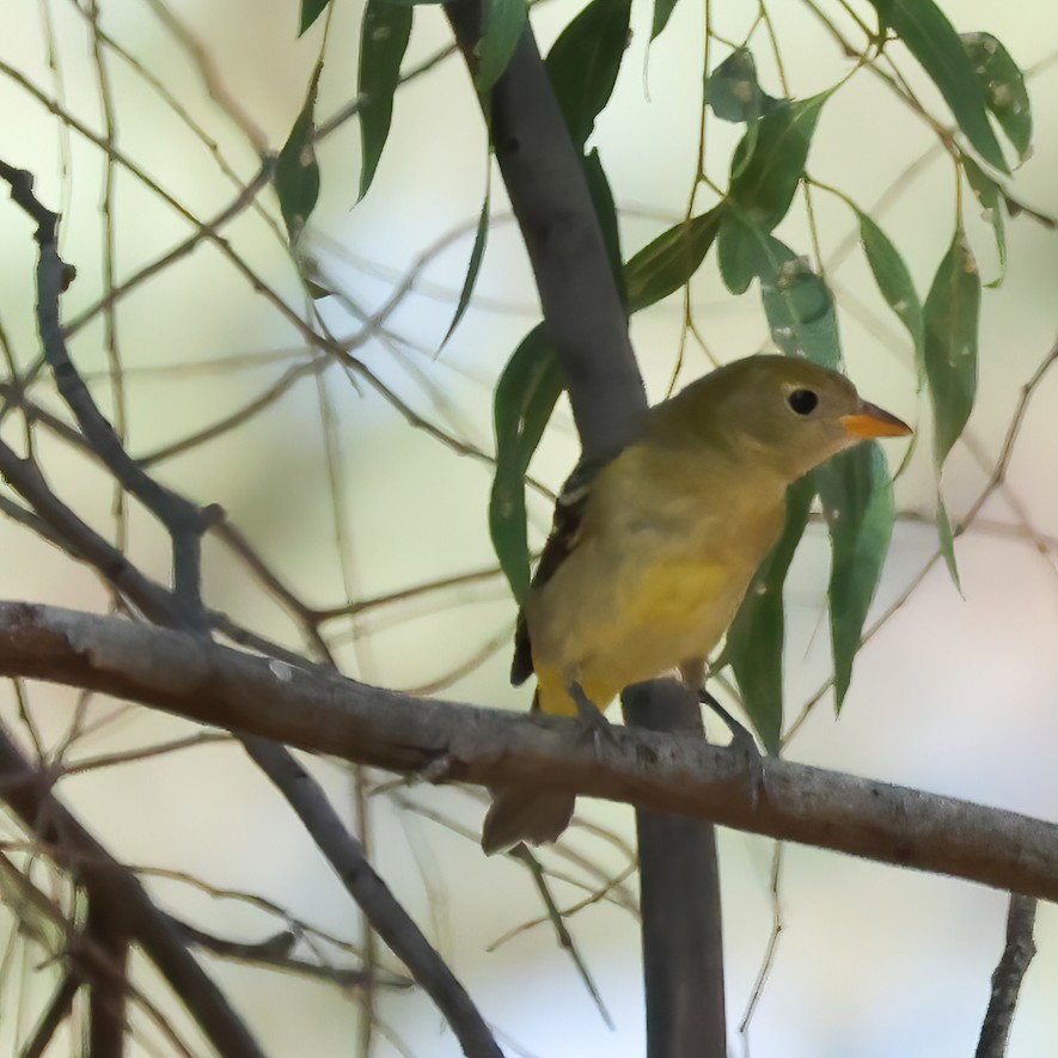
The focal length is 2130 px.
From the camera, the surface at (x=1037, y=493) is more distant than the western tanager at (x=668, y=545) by twenty-one centimetres.
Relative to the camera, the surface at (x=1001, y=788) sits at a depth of seventy-three centimetres.
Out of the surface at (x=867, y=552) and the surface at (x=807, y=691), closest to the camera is the surface at (x=867, y=552).
